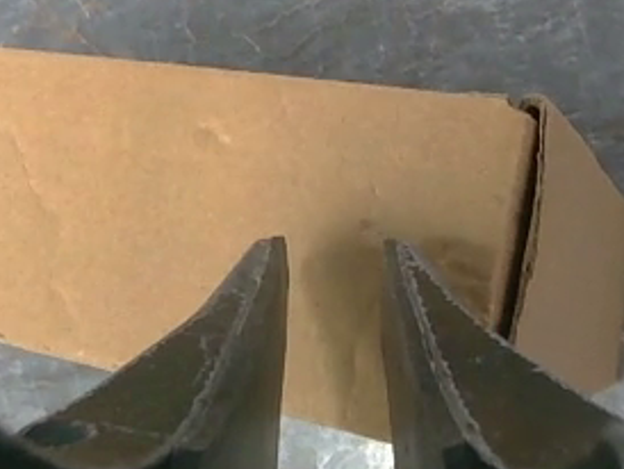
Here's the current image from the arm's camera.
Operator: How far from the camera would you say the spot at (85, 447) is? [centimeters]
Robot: 7.2 cm.
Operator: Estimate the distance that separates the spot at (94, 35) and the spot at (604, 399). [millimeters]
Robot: 275 mm.
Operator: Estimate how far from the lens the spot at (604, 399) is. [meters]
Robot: 0.310 m.
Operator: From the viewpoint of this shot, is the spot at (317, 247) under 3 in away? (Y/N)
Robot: N.
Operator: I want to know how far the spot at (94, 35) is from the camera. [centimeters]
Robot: 41.6 cm.
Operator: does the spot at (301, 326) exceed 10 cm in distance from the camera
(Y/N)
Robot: Y.
